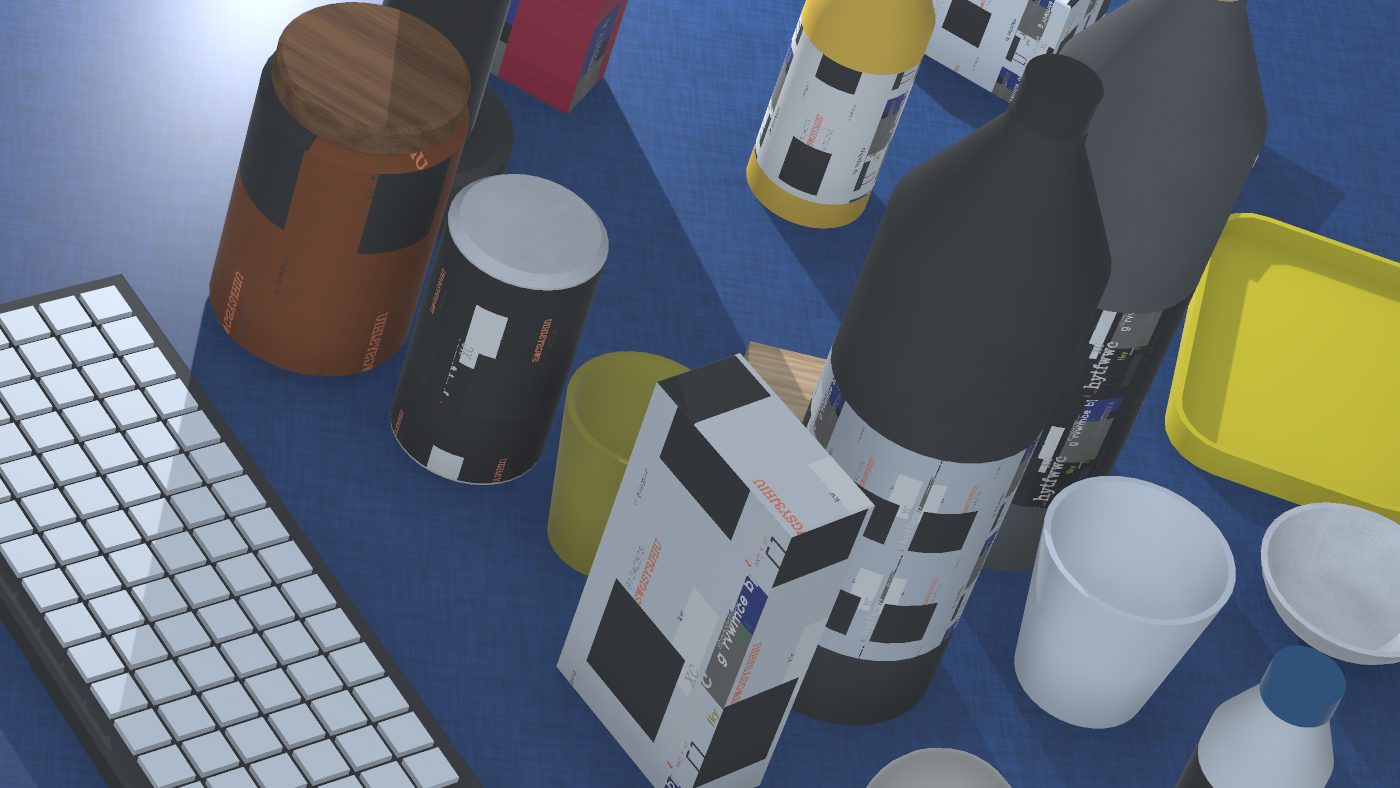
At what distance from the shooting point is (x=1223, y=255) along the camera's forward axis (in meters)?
2.023

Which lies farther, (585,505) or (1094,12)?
(1094,12)

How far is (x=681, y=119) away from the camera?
199.7cm

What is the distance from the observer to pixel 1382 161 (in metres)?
2.111

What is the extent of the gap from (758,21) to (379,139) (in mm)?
382

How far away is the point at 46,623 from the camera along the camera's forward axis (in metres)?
1.664

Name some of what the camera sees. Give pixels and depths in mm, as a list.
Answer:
- can (498, 328): 1729 mm
- box (712, 579): 1631 mm

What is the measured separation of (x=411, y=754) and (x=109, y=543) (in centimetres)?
14.8

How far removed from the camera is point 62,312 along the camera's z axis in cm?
178.1

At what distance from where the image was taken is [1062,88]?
1571 millimetres

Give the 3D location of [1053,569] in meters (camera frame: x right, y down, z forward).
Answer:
(0.142, 0.070, 1.739)

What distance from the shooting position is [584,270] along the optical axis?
67.86 inches

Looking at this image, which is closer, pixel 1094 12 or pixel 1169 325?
pixel 1169 325

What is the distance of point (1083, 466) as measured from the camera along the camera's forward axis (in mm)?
1803

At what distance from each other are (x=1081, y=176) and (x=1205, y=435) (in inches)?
14.28

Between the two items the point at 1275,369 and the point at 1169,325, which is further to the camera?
the point at 1275,369

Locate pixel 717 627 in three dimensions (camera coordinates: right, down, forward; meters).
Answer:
(0.007, 0.088, 1.637)

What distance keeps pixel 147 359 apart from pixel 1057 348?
0.392 metres
